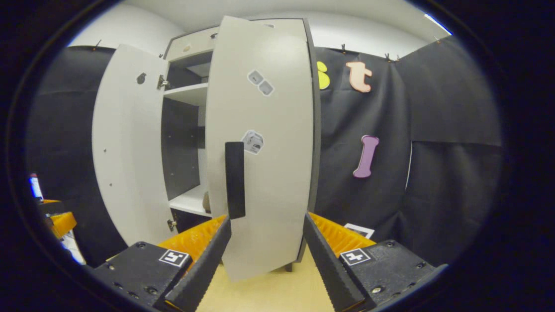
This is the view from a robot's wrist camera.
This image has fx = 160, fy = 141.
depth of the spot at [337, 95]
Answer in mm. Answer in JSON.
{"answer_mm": 891}
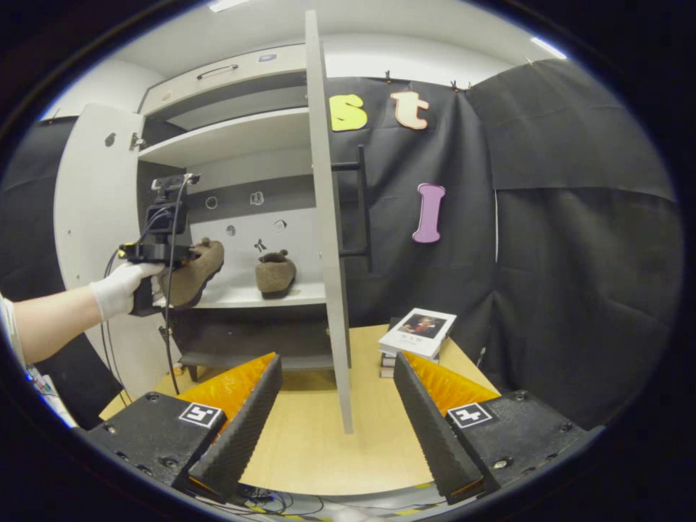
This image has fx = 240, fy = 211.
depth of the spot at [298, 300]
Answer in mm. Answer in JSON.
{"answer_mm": 476}
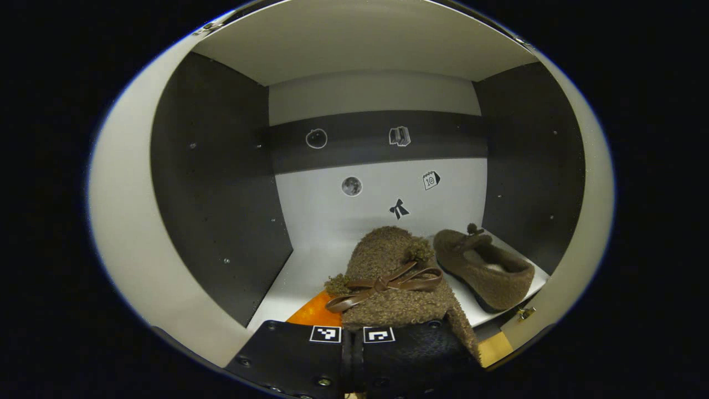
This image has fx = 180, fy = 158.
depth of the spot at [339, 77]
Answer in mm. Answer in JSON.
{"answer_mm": 278}
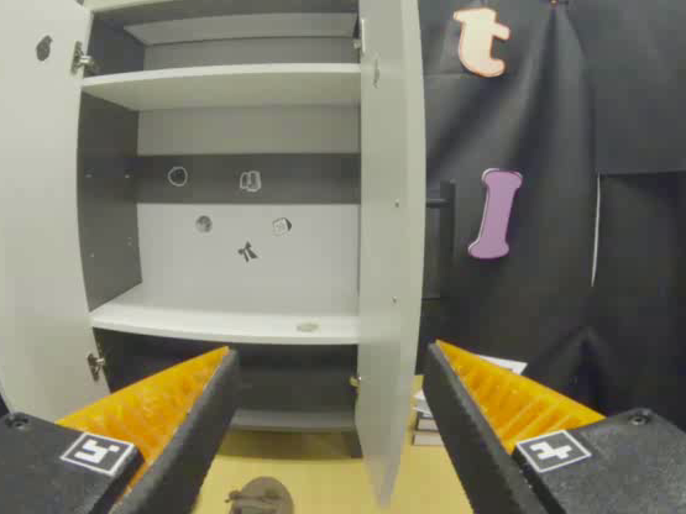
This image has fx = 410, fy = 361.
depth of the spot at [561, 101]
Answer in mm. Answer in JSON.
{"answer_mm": 998}
